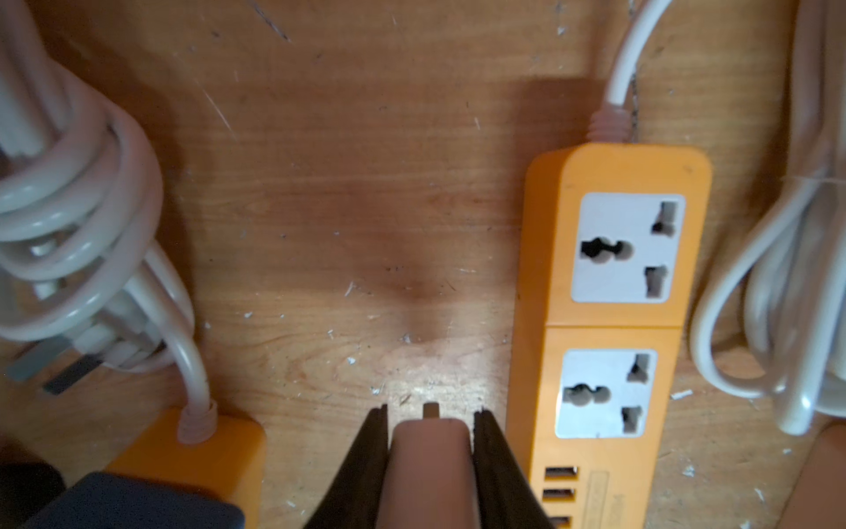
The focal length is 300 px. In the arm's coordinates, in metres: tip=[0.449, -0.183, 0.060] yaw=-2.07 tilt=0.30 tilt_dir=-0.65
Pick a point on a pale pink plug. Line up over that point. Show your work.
Pale pink plug: at (431, 463)
Going straight down, the gripper lands at: (422, 357)
Offset right in the image: about 0.000 m
Offset up in the image: about 0.007 m (measured in the arm's xy plane; from this camera angle, the point appears below the landing spot)
Image right, in the arm's axes = (cos(yaw), sin(yaw)) = (cos(-2.07), sin(-2.07)) = (-0.479, -0.878)
Image up, in the arm's axes = (-sin(yaw), cos(yaw)) = (0.878, -0.479)
Move = offset right * image right + offset up * image up = 0.000 * (-0.479, -0.878) + 0.007 * (0.878, -0.479) = (0.006, -0.003) m
Target = tip + move = (0.449, -0.183) + (0.006, -0.003) = (0.455, -0.186) m
Distance to move = sqrt(0.006^2 + (-0.003)^2) = 0.007 m
Lined up before moving (within 0.02 m)? 0.007 < 0.02, so yes
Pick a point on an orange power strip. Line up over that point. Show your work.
Orange power strip: at (609, 298)
Going straight down, the gripper lands at: (422, 357)
Offset right in the image: about 0.062 m
Offset up in the image: about 0.035 m
Image right, in the arm's axes = (cos(yaw), sin(yaw)) = (cos(-2.07), sin(-2.07)) = (-0.479, -0.878)
Image up, in the arm's axes = (-sin(yaw), cos(yaw)) = (0.878, -0.479)
Move = offset right * image right + offset up * image up = 0.062 * (-0.479, -0.878) + 0.035 * (0.878, -0.479) = (0.001, -0.071) m
Target = tip + move = (0.449, -0.183) + (0.001, -0.071) = (0.450, -0.254) m
Distance to move = sqrt(0.001^2 + (-0.071)^2) = 0.071 m
Lined up before moving (within 0.02 m)? 0.071 >= 0.02, so no
